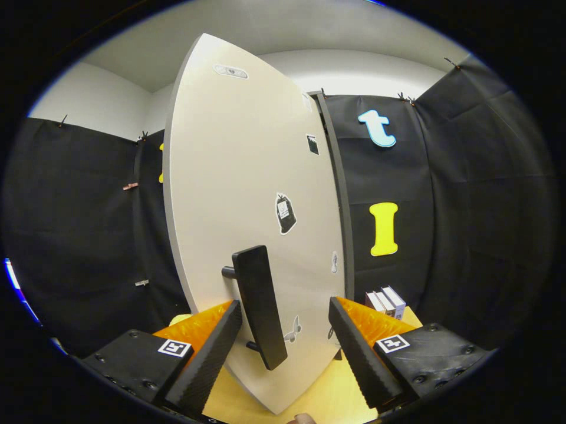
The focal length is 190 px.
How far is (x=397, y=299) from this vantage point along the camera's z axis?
47.8 cm

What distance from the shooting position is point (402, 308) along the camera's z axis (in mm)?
453

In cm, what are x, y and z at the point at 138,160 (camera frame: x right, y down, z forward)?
(-95.9, -40.7, 97.7)

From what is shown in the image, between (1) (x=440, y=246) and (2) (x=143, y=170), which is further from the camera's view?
(2) (x=143, y=170)

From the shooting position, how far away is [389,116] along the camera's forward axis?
0.864 meters

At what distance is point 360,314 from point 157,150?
1.358 metres

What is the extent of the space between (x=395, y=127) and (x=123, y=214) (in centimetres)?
166.2

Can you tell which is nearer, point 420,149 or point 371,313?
point 371,313

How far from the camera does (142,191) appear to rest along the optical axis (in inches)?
37.65

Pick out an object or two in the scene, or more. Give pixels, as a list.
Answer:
- shoe cabinet door (249, 194)
- person (305, 419)

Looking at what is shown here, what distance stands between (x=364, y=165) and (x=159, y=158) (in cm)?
120.2

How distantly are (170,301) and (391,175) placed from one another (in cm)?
150.0

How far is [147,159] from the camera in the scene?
0.985m

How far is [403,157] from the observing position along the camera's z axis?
85.7cm

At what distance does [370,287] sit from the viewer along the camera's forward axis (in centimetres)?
91.2

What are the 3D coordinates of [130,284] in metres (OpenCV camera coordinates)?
(-0.880, 0.465, 0.769)

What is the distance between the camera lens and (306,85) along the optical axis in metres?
0.999
